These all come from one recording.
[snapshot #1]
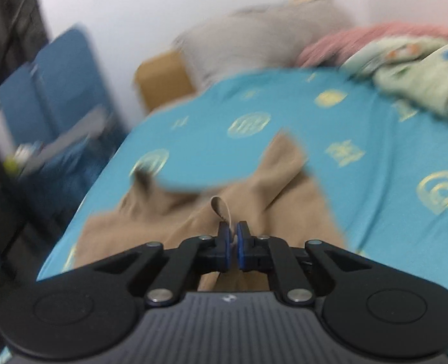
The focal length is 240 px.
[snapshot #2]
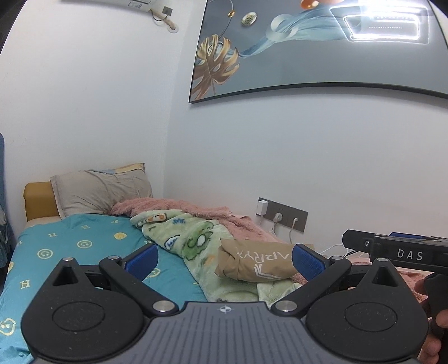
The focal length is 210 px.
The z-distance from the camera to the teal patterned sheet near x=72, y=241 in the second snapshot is 0.771m.
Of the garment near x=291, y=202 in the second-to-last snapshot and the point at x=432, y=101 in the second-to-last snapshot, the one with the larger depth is the point at x=432, y=101 in the second-to-last snapshot.
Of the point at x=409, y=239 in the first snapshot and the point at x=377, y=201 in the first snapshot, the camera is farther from the point at x=377, y=201 in the first snapshot.
